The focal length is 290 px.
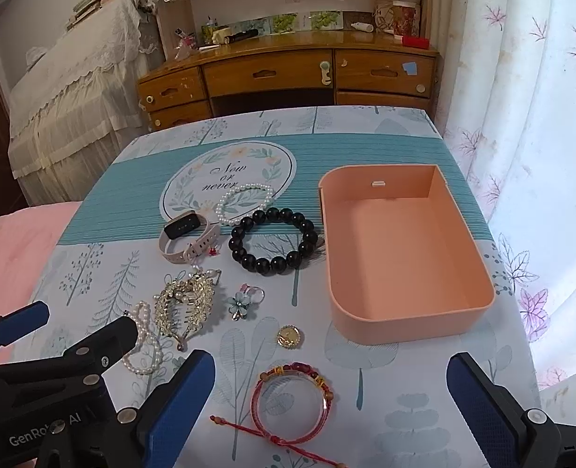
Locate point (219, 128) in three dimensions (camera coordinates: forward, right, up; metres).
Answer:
(0.544, -0.141, 0.213)

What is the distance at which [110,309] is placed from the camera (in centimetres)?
28.2

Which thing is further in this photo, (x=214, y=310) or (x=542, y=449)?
(x=214, y=310)

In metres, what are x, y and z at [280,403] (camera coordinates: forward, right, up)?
(0.192, -0.009, -0.127)

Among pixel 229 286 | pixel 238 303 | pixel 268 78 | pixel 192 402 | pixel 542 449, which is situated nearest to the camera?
pixel 542 449

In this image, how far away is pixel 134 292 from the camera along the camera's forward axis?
0.291m

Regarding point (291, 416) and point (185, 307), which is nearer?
point (291, 416)

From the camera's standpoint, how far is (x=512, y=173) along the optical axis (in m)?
0.329

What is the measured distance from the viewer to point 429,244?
27.1cm

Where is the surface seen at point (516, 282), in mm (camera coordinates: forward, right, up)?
(358, 372, -67)

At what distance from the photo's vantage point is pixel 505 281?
8.87 inches

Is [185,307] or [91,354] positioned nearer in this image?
[91,354]

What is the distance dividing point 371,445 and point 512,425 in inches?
5.86

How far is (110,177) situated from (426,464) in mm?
667

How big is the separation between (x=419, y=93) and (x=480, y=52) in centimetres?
41.4

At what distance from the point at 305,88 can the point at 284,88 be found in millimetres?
78

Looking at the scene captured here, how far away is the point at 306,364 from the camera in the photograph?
0.209m

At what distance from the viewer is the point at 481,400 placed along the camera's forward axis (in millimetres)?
63

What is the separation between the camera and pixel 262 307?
253mm

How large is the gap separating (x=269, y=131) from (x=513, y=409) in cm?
51.0

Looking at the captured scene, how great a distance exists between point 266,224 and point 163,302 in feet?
0.463

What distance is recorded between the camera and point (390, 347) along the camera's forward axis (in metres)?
0.207

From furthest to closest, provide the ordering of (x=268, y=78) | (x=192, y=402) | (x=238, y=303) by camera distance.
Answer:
(x=268, y=78), (x=238, y=303), (x=192, y=402)
